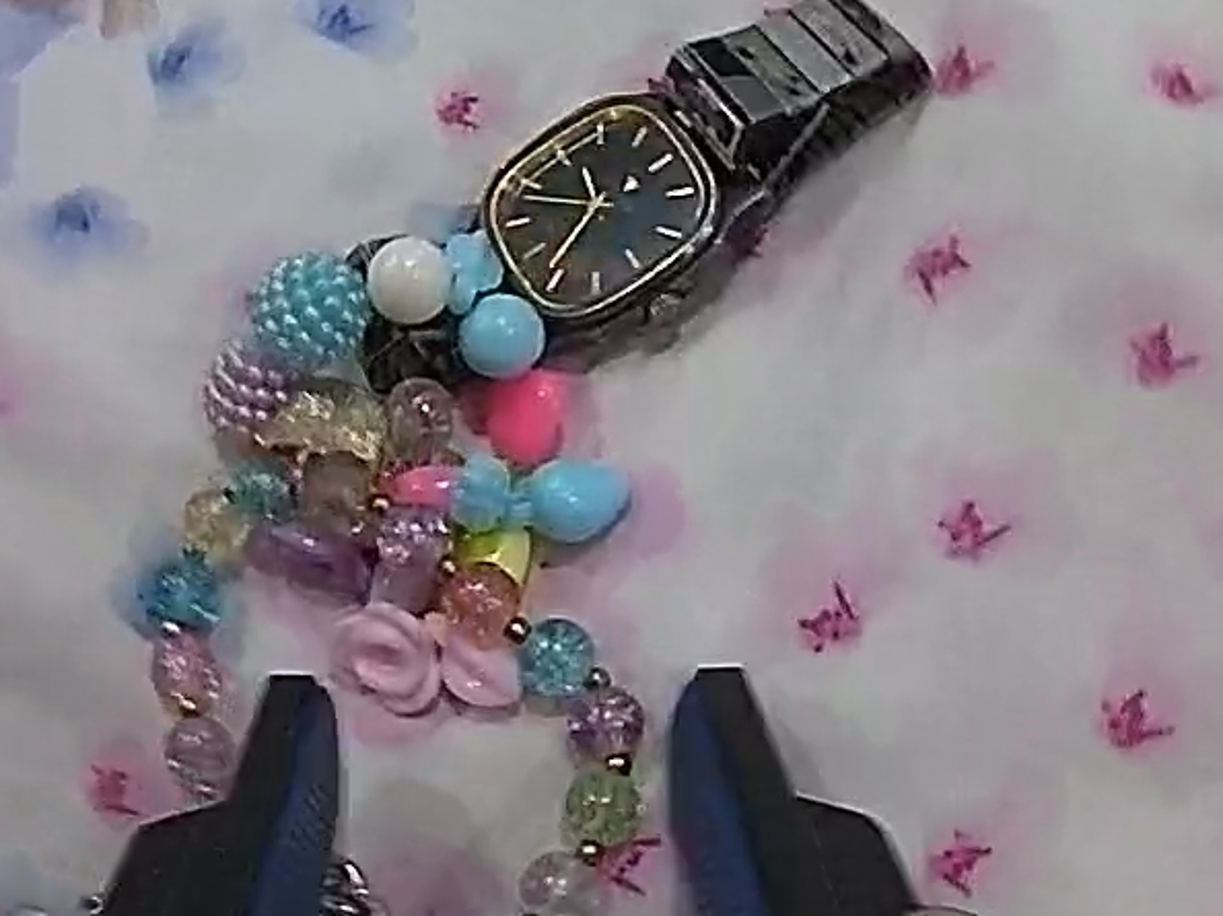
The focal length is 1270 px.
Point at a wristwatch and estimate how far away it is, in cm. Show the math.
Position in the image: (645, 194)
Endpoints: (517, 293), (891, 26)
Apparent size = sqrt((891 - 517)**2 + (293 - 26)**2) = 460 px
True size ~ 5.6 cm
Depth = focal length * true size / apparent size = 1270 * 5.6 / 460 = 15.5 cm
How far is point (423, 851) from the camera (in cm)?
12.5
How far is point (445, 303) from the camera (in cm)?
14.2
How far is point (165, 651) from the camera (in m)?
0.140
